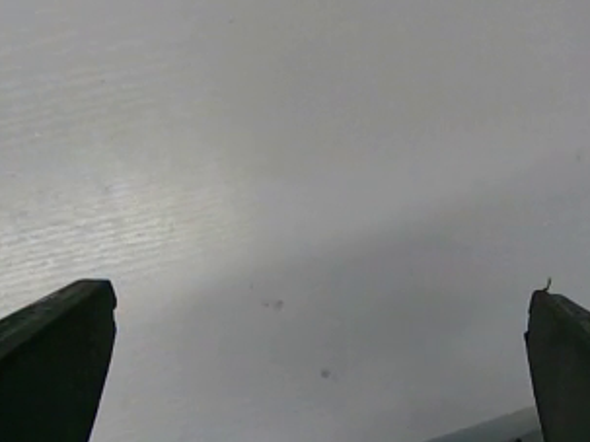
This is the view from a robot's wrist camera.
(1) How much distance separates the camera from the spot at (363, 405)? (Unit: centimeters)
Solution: approximately 35.3 cm
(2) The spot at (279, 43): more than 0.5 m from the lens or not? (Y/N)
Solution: N
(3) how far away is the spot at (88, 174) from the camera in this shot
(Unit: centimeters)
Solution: approximately 34.7 cm
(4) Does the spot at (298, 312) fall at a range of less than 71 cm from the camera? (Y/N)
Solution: Y
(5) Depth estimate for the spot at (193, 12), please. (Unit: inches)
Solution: approximately 13.9 in
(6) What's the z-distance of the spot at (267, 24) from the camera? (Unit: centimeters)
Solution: approximately 35.5 cm
